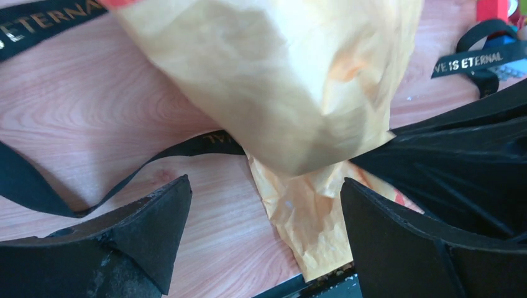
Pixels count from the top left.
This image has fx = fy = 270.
Q: Quick one: lateral offset from the jaws to the black printed strap at (x=33, y=21), in millimetres?
A: Left: 140 millimetres
Q: What advance is still needed to bring the fingertips level with the black printed strap at (x=33, y=21), in millimetres?
A: 81 millimetres
